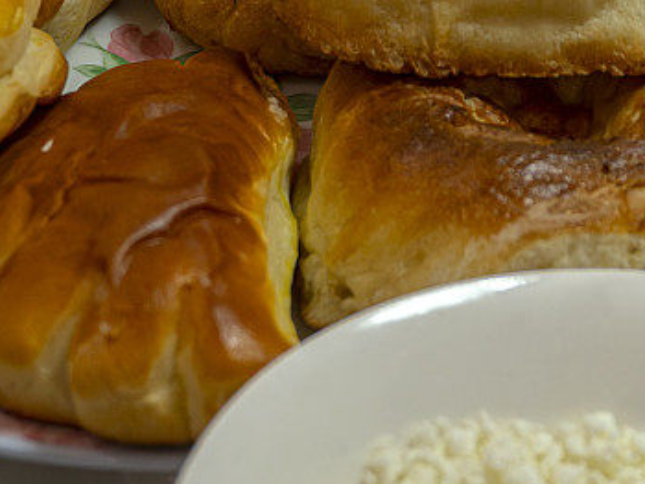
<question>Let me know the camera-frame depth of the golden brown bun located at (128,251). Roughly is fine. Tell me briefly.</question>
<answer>Approximately 52 centimetres.</answer>
